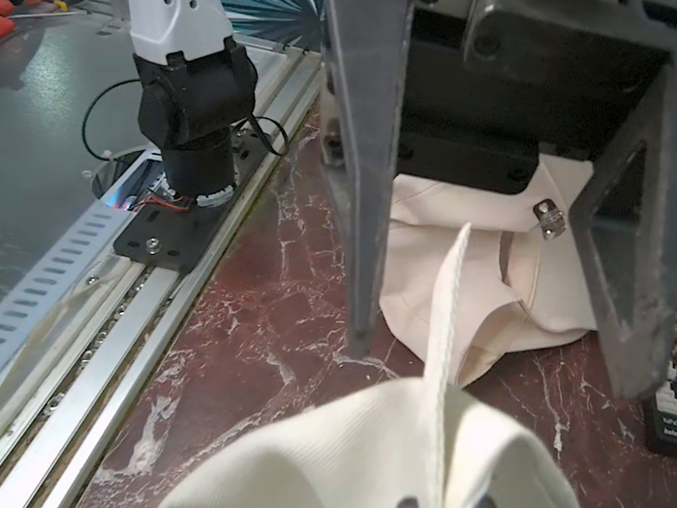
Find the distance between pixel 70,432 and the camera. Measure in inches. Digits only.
16.0
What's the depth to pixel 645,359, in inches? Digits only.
4.4
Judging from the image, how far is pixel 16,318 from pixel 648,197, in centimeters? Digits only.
47.4
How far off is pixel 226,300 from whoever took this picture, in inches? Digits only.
19.0
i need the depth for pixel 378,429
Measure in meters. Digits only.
0.110
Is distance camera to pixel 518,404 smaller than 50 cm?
Yes
